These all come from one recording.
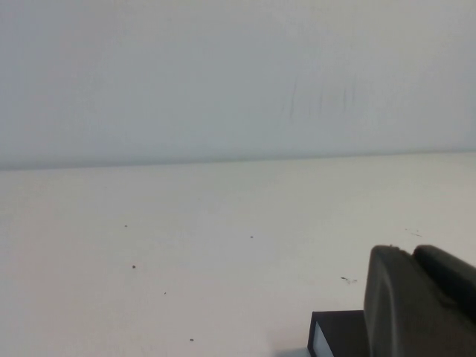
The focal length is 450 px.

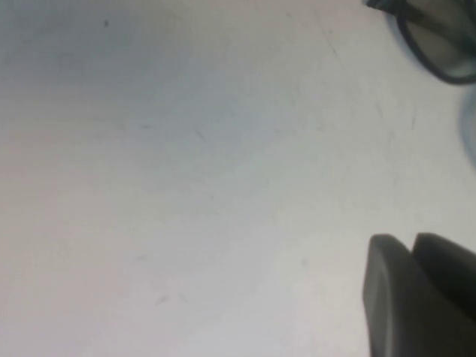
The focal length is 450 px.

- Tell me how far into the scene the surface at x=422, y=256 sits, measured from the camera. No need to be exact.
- 103 millimeters
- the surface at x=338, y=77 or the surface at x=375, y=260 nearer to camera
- the surface at x=375, y=260
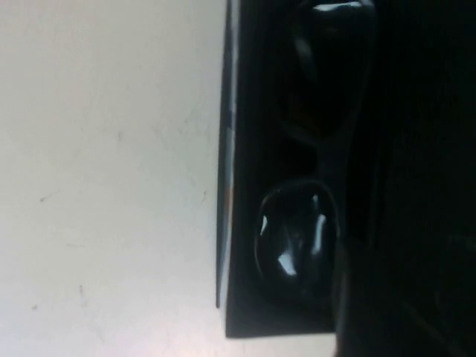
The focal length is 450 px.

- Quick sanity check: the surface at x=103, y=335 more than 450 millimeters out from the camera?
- no
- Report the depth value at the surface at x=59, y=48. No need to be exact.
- 197 millimeters
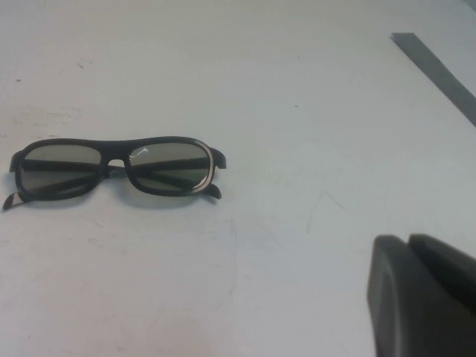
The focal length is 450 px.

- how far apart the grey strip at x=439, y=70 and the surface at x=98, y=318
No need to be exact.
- 498 millimeters
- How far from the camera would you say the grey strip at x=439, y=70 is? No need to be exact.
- 565 millimeters
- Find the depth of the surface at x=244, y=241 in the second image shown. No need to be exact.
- 231 millimeters
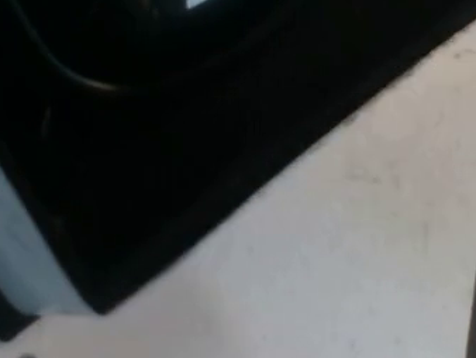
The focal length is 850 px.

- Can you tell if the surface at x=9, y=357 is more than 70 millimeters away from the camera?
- yes
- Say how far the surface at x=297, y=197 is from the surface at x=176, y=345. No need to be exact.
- 31 millimeters
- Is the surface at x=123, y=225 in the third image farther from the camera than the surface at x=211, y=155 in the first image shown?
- no
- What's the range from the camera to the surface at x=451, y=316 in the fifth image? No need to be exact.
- 149 millimeters
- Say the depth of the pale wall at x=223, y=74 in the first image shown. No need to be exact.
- 647 millimeters
